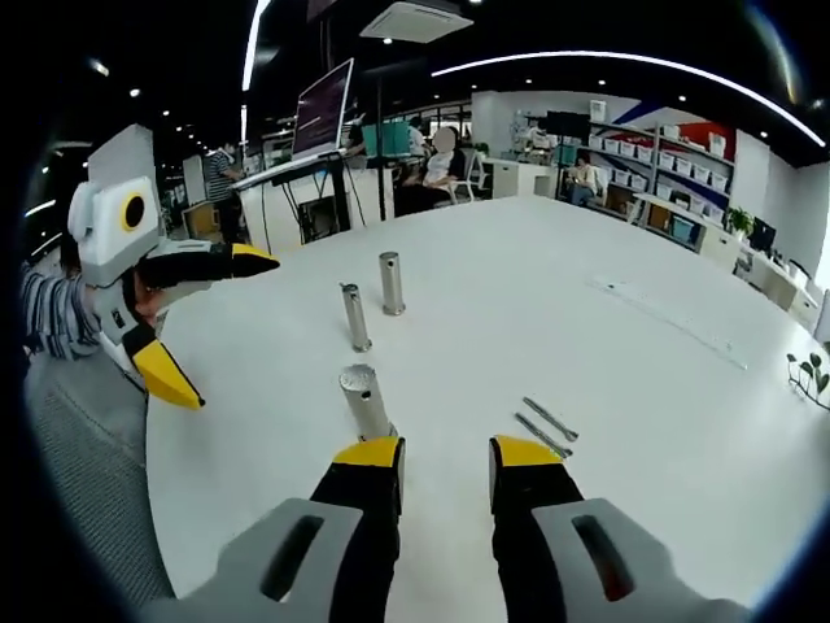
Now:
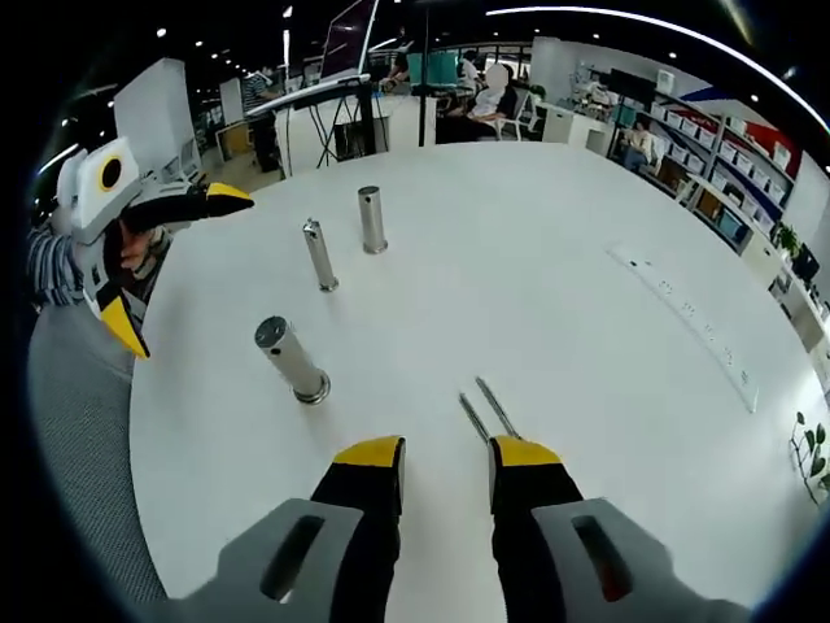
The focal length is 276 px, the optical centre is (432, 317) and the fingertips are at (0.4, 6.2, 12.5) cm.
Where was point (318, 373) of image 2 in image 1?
[388, 421]
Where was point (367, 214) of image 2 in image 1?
[389, 278]
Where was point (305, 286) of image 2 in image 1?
[338, 349]
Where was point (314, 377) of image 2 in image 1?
[386, 424]
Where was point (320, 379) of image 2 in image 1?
[390, 428]
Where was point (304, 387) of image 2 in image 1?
[375, 432]
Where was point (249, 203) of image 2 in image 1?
[275, 264]
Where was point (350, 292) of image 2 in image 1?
[386, 350]
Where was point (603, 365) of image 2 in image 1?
[614, 368]
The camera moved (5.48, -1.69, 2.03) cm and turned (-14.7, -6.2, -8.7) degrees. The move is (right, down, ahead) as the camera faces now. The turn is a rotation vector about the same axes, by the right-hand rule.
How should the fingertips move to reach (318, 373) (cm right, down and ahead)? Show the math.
Match in image 1: (388, 421)
Lens distortion: small
With the camera's turn undone = (388, 421) rotated by (14.7, 6.2, 8.7) degrees = (411, 340)
Shift in x = 411 - 318 = 93 px
Pixels from centre = 411 - 432 = -21 px
Depth = (focal length * move right - pixels from centre * move ahead) / shift = (276 * 5.48 - (-21) * 2.03) / 93 = (1512.48 - (-42.63)) / 93 = 1555.11 / 93 = 16.7 cm
Right of the camera: about -7.4 cm
Down from the camera: about 3.6 cm
Offset = (right, down, depth) - fingertips = (-7.4, 3.6, 16.7) - (0.4, 6.2, 12.5) = (-7.8, -2.6, 4.2) cm
Between the fingers? no
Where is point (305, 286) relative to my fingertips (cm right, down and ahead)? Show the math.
Match in image 1: (338, 349)
Lens distortion: too large to triangulate
Estimated depth: about 23.2 cm
Right of the camera: about -11.6 cm
Down from the camera: about -2.9 cm
Offset = (right, down, depth) - fingertips = (-11.6, -2.9, 23.2) - (0.4, 6.2, 12.5) = (-12.0, -9.1, 10.7) cm
Between the fingers? no
